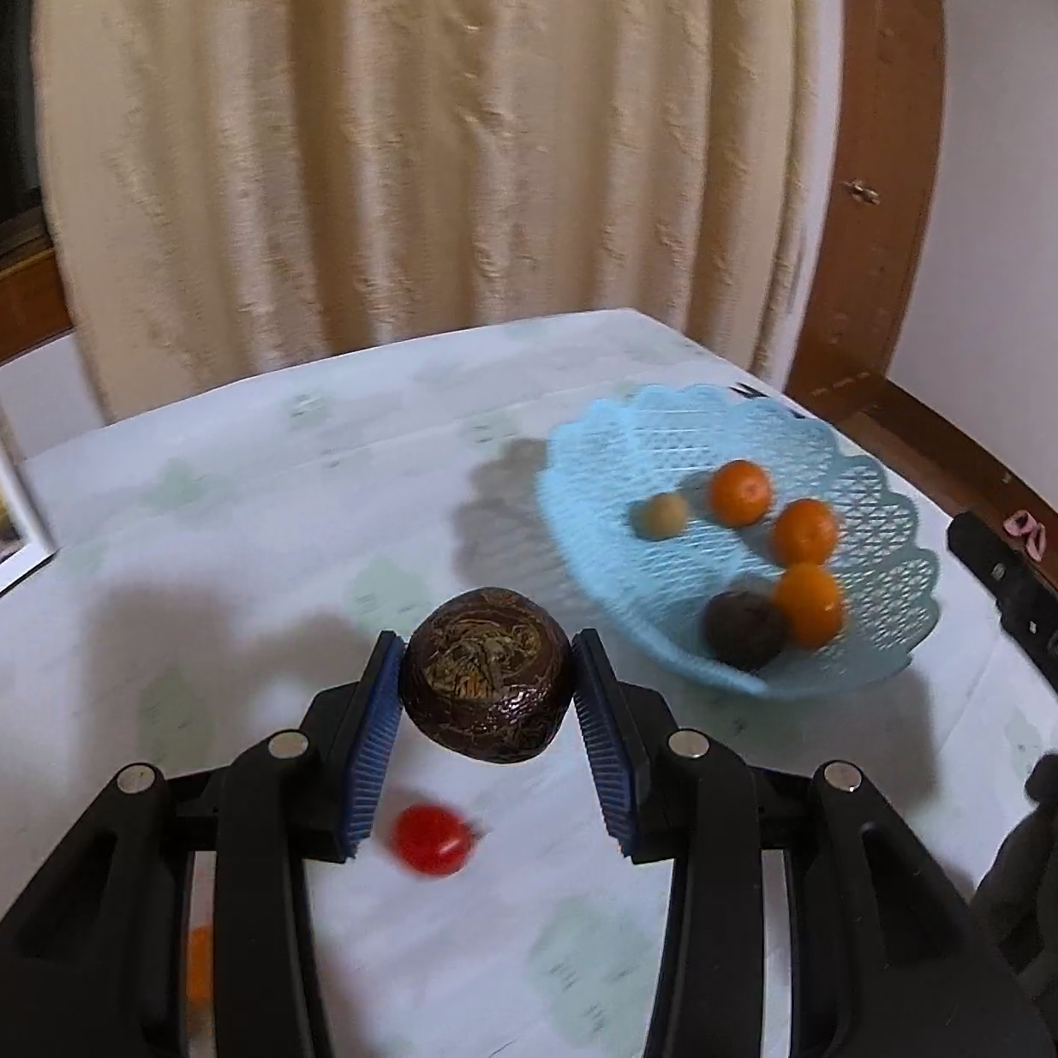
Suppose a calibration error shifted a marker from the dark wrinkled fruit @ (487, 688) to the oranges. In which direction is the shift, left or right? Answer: right
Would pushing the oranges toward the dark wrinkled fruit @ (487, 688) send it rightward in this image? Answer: no
